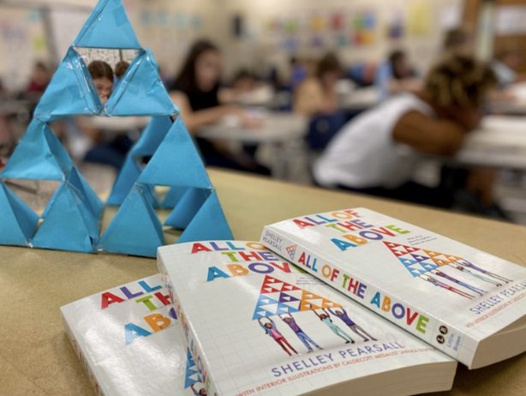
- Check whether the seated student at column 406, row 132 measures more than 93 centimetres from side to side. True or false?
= False
